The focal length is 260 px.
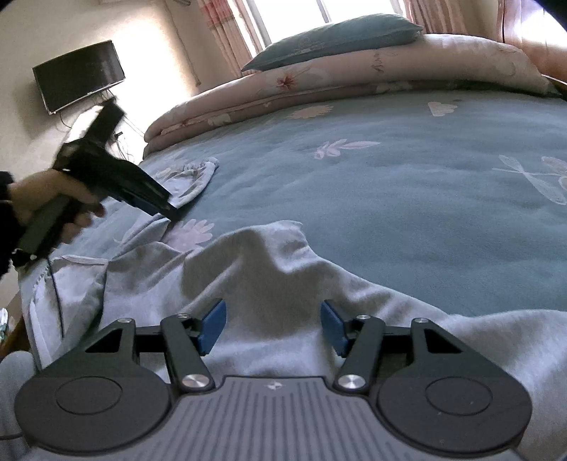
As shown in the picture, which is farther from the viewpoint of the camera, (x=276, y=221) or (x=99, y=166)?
(x=276, y=221)

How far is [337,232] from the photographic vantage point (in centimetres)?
23.6

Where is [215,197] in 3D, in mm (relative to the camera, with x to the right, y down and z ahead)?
(-100, -76, 416)

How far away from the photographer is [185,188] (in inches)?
19.75

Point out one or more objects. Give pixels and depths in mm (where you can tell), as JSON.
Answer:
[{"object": "folded pink quilt", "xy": [319, 88], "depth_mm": 767}, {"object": "teal pillow", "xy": [336, 35], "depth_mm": 672}, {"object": "dark screen", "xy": [78, 74]}, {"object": "light grey sweatshirt", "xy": [284, 279], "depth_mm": 193}, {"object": "sleeve", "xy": [193, 180]}]

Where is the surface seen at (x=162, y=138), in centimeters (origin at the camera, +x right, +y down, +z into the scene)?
(-61.1, -56.5, 123.7)

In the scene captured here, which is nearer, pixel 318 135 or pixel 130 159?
pixel 318 135

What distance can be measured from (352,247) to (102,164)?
0.24m

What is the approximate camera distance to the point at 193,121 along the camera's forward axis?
1.10m

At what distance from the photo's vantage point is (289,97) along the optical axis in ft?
2.75

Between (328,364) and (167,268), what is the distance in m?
0.21

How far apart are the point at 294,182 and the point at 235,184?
11.9 cm

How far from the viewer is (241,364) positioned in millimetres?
154

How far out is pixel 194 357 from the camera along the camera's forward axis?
69 mm

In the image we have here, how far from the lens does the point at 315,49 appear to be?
0.73 m

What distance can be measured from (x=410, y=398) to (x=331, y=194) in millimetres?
267

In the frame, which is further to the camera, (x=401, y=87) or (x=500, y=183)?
(x=401, y=87)

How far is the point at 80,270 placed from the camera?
387mm
